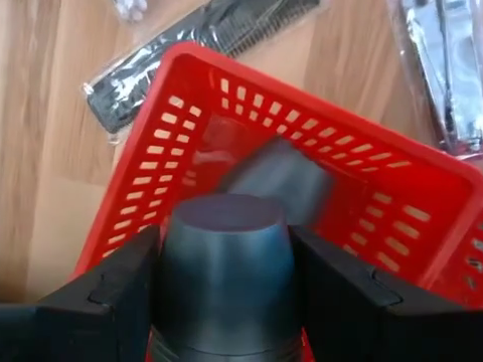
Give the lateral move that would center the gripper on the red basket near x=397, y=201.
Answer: right by 7.2 cm
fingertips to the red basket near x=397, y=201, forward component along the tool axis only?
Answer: 2.7 cm
